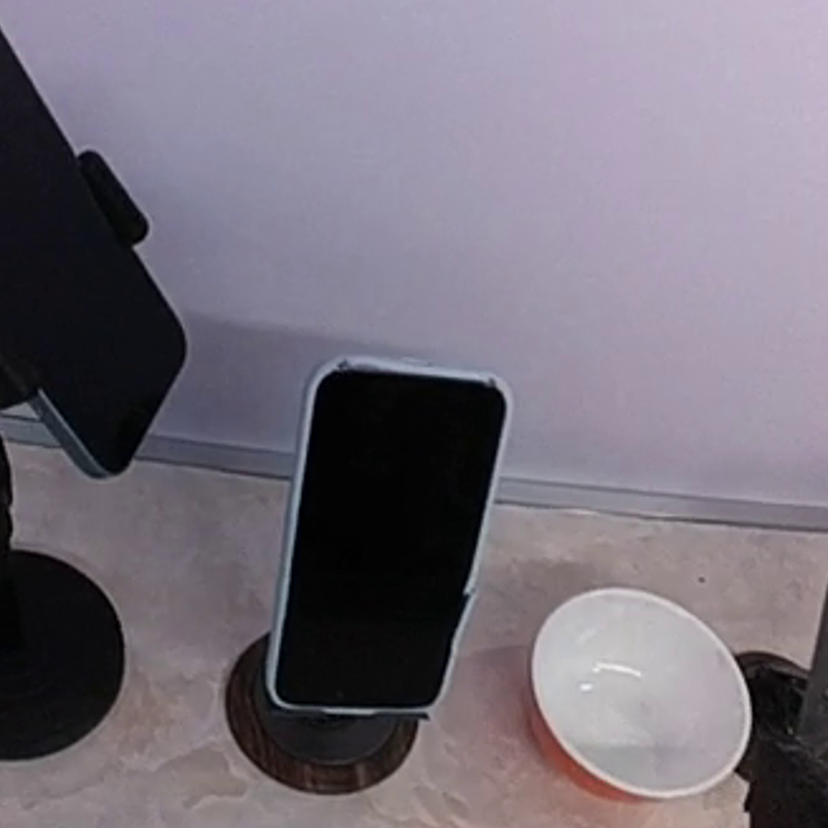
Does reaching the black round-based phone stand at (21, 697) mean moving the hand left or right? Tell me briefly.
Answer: left
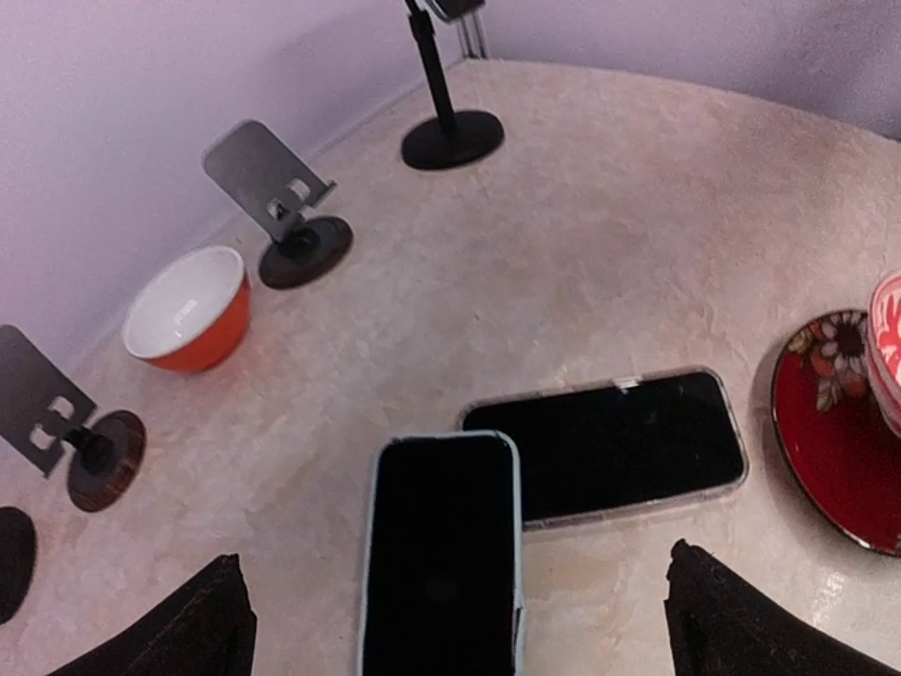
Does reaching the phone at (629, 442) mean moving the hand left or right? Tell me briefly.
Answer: right
